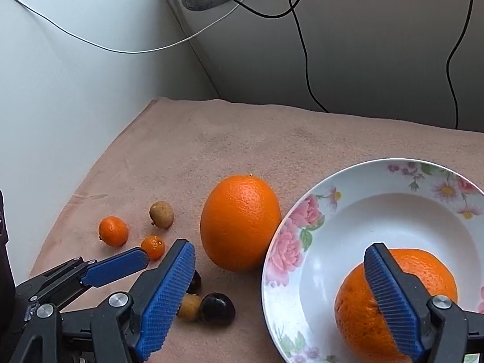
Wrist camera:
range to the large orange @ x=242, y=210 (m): 0.190
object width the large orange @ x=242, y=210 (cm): 5.6
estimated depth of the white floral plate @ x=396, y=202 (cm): 20.3
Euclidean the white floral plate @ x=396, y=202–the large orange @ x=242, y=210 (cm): 11.9
